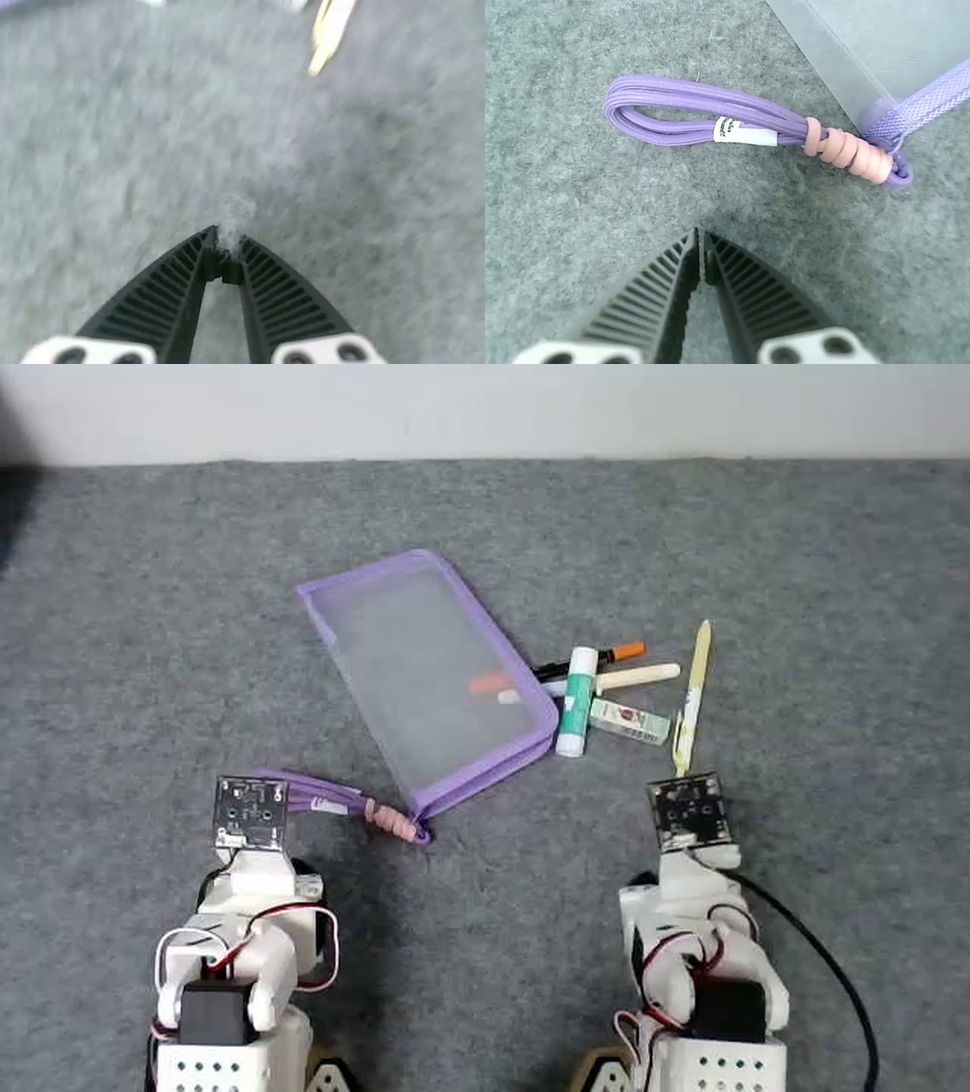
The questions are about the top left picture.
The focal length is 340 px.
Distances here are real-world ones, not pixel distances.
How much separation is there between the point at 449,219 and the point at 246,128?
98mm

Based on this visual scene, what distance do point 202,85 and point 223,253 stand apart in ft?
0.247

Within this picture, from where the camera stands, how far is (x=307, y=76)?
0.158 m

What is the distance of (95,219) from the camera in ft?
0.446

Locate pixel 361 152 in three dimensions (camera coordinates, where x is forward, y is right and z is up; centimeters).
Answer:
(15.4, 5.0, 1.4)

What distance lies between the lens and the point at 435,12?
0.172 metres

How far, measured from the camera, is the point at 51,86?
0.472 feet

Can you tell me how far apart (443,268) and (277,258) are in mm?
82

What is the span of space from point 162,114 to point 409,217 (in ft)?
0.381

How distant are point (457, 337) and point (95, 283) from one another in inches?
5.80

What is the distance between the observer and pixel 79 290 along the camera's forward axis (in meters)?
0.130

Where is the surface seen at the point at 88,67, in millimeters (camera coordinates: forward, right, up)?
(147, -69, 49)

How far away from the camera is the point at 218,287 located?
13.6 cm

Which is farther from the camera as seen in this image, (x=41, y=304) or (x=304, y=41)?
(x=304, y=41)

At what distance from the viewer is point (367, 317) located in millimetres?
139

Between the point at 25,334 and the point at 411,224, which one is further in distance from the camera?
the point at 411,224

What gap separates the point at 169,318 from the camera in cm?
8.6

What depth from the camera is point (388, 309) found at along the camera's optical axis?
0.460 feet

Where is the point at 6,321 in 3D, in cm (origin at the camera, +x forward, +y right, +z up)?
(12.5, -9.0, -5.1)

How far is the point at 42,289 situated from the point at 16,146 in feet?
0.190
